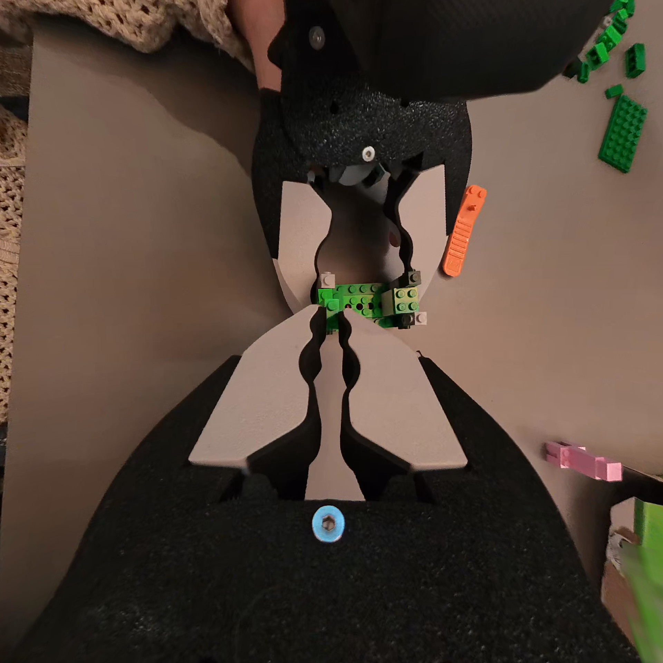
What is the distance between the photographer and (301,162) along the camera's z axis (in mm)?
128

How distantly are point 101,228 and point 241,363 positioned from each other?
0.168 m

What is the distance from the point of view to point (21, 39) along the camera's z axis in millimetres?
190

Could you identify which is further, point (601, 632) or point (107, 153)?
point (107, 153)

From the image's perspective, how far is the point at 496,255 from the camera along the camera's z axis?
9.11 inches

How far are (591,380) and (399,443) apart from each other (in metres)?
0.278

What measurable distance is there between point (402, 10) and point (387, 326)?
0.162 m

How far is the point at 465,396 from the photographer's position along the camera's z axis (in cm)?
8.1

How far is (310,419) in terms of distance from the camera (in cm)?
7.3

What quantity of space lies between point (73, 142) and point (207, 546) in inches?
9.87

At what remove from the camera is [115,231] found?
0.596ft

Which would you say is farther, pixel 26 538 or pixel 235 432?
pixel 26 538

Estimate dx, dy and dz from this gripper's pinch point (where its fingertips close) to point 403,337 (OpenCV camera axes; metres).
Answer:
(0.056, 0.015, 0.072)

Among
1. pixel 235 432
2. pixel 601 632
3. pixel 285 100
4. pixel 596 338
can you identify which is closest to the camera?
pixel 601 632

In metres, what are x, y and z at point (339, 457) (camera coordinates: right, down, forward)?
(0.006, 0.092, 0.205)

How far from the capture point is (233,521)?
0.162ft

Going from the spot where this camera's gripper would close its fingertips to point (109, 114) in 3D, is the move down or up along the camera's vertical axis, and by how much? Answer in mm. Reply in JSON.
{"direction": "up", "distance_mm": 132}

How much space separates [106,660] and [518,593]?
0.189ft

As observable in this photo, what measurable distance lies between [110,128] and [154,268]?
0.094m

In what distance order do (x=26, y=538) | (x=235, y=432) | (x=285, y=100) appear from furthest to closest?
(x=26, y=538) → (x=285, y=100) → (x=235, y=432)

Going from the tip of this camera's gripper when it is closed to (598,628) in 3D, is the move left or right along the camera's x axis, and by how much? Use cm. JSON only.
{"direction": "right", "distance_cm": 4.0}

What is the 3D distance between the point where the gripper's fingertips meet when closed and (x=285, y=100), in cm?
9.0

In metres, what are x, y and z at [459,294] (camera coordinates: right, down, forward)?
(0.103, -0.030, 0.225)

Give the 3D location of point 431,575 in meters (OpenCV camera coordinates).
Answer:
(0.016, 0.038, 0.043)

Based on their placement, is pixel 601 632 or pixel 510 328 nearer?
pixel 601 632

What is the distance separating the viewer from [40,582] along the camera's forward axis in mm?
170

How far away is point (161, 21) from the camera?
0.159 metres
